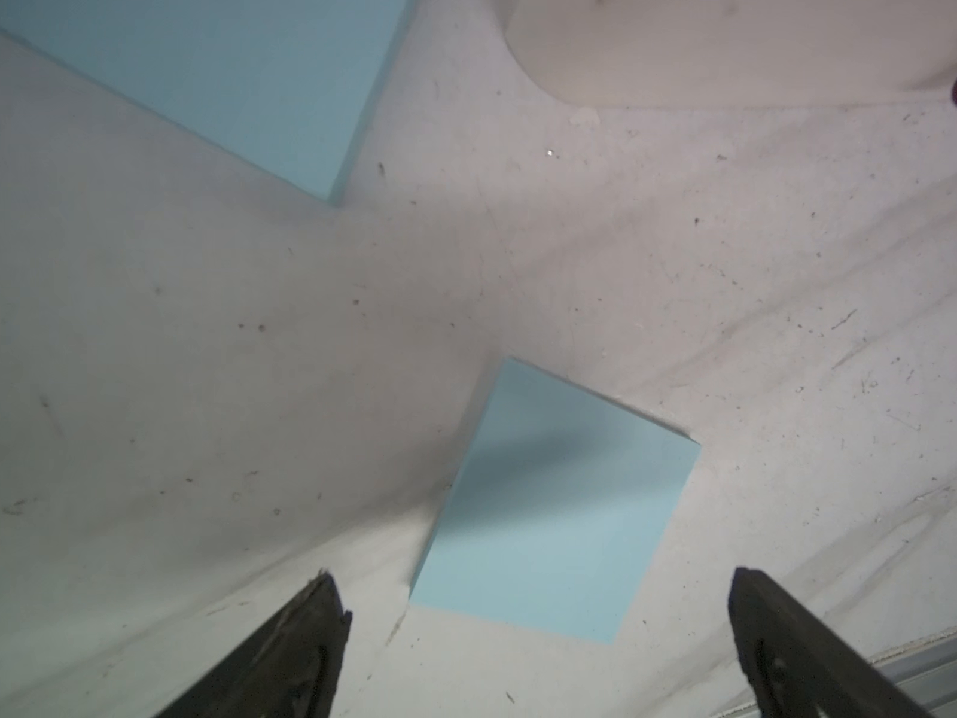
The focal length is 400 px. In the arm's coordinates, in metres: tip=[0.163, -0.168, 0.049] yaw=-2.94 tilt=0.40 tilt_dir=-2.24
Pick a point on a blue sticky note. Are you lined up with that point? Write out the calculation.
Blue sticky note: pixel (570, 482)
Where the gripper would land: (493, 506)
Gap right in the picture ≈ 0.026 m
Gap up in the picture ≈ 0.004 m
Picture right, in the arm's axes = (cos(yaw), sin(yaw)) = (cos(-2.94), sin(-2.94)) = (-0.980, -0.200)
Picture up, in the arm's axes = (-sin(yaw), cos(yaw)) = (0.200, -0.980)
Move = gap right × picture right + gap up × picture up = 0.026 × (-0.980, -0.200) + 0.004 × (0.200, -0.980) = (-0.025, -0.009) m
New position = tip + move = (0.163, -0.168) + (-0.025, -0.009) = (0.138, -0.177) m
Distance to move = √((-0.025)² + (-0.009)²) = 0.027 m
Lined up (within 0.02 m)? 0.027 ≥ 0.02, so no
